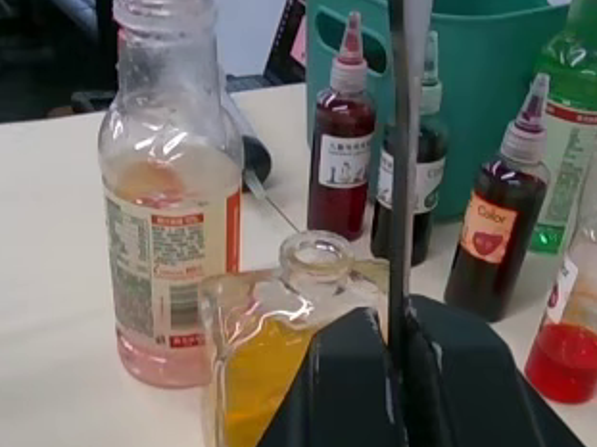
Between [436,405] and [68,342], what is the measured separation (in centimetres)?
35.2

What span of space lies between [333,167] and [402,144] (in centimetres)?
37.0

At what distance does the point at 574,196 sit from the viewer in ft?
1.549

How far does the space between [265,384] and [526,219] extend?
18.3cm

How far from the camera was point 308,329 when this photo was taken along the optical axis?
294 millimetres

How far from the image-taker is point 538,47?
45.7 centimetres

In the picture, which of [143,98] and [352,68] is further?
[352,68]

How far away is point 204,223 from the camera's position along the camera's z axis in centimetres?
32.2

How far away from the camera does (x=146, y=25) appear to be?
0.293m

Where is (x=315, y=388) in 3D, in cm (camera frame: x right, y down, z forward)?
(0.2, 1.5, 6.9)

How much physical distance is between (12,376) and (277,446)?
33.6 centimetres

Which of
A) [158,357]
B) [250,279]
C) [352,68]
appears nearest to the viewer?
[250,279]

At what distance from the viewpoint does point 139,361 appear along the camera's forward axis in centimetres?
36.3

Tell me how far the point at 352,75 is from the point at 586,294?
0.587 feet

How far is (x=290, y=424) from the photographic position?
68mm

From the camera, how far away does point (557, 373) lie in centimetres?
37.6

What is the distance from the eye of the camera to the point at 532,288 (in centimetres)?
46.0

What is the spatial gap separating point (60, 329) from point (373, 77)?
0.745 feet

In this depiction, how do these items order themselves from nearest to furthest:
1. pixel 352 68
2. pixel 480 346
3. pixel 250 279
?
pixel 480 346
pixel 250 279
pixel 352 68

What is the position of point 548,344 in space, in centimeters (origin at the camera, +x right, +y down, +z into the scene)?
(12.7, 6.2, 37.5)

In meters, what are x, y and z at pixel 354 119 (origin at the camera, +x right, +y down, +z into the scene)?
(0.033, -0.060, 0.445)

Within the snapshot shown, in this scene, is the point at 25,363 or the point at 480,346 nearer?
the point at 480,346

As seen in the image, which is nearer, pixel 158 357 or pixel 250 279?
pixel 250 279
